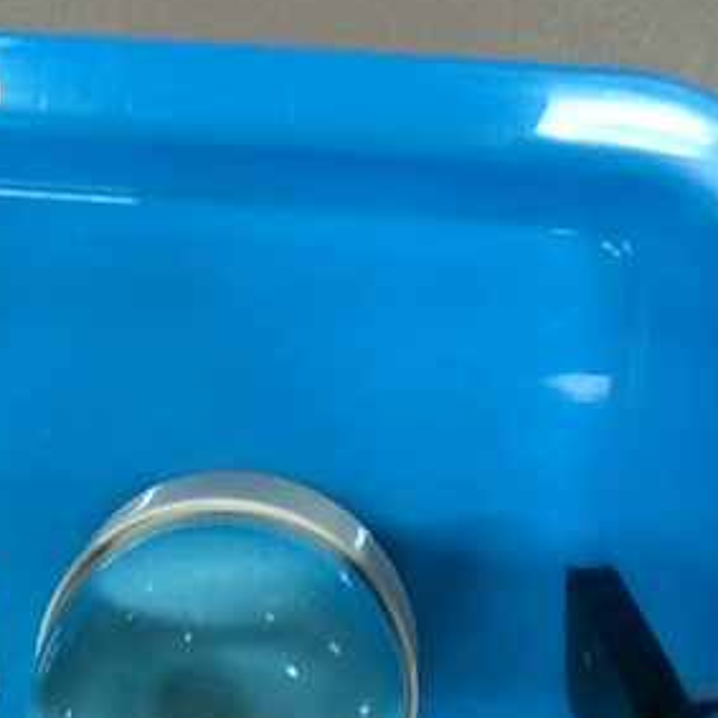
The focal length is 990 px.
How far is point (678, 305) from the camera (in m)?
0.15
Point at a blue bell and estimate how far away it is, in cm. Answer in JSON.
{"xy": [227, 658], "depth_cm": 14.0}
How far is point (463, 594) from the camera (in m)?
0.17
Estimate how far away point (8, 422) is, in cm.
17.3
